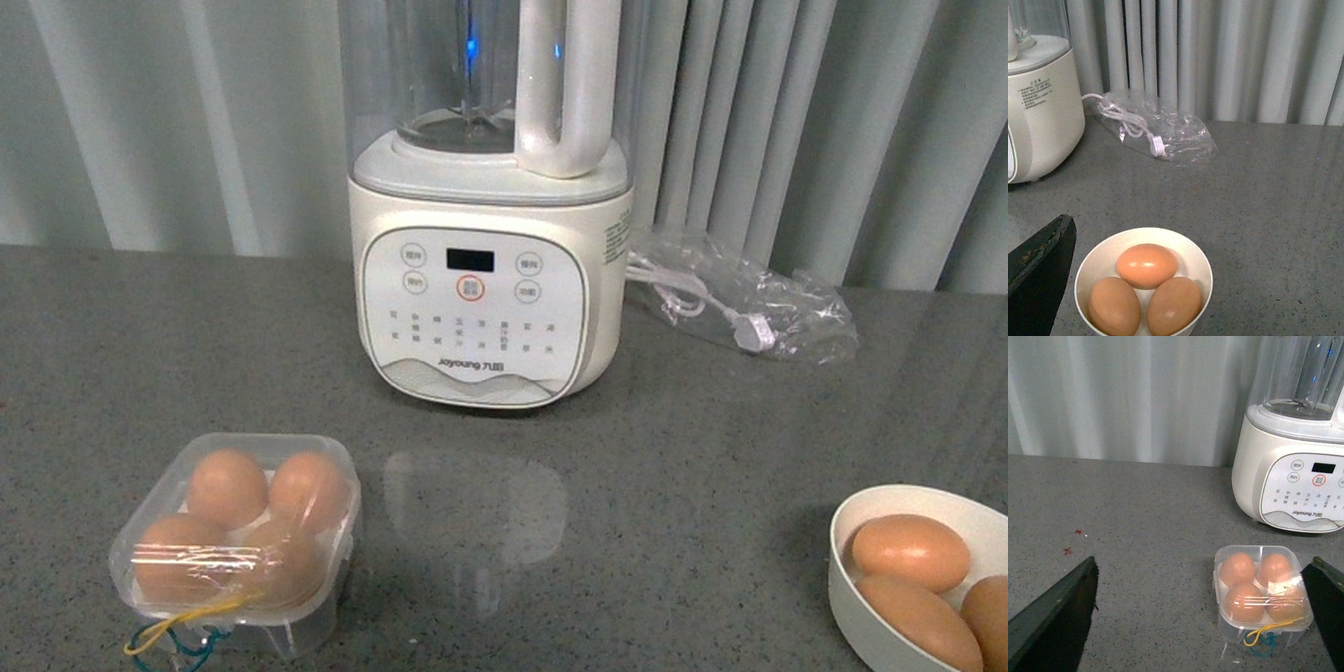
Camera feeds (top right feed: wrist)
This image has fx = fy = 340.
Q: How far does the egg at (x=1148, y=264) extend at its longest? Reply in plain English.
A: At full length, the egg at (x=1148, y=264) measures close to 0.06 meters.
Q: width check, the egg at (x=1148, y=264) vs 0.081 meters: is it wider
Reply YES or NO.
A: NO
Q: How far is the egg at (x=1148, y=264) from where the picture was taken? Reply in plain English.
A: The camera is separated from the egg at (x=1148, y=264) by 0.31 meters.
